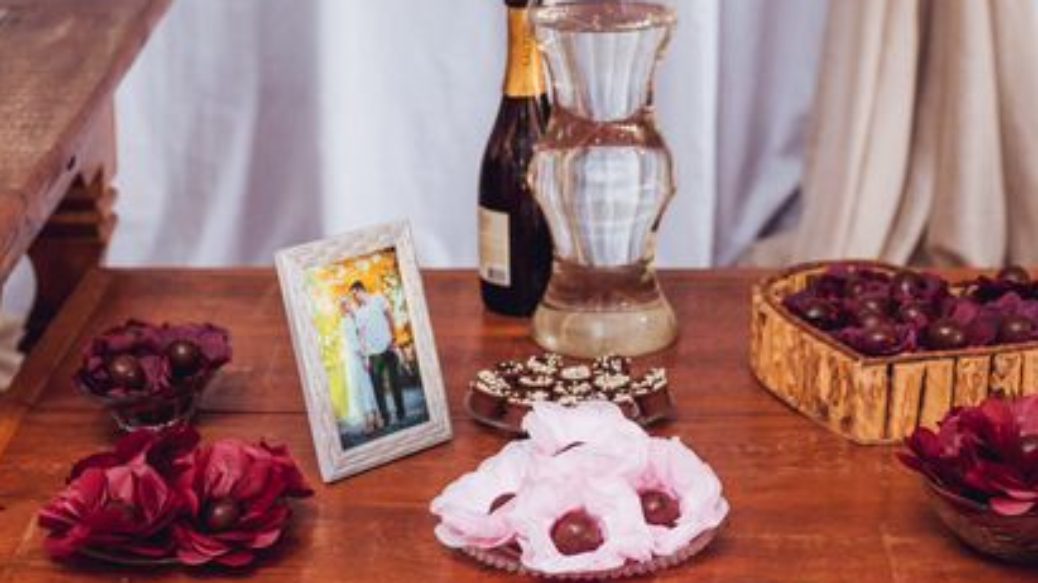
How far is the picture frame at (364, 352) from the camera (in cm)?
157.5
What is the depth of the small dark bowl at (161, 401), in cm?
163.2
